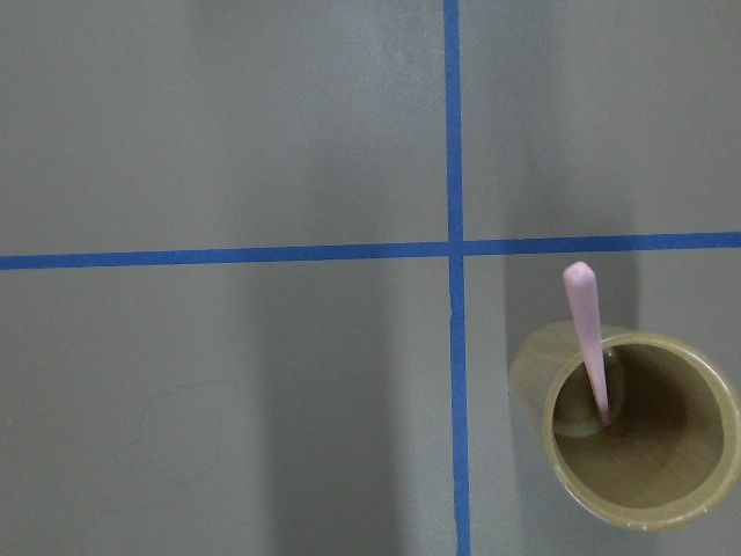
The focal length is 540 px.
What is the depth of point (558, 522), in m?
0.35
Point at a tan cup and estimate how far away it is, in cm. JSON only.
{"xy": [652, 472], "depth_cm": 25.8}
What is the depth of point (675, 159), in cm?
34.2
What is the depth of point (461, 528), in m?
0.35
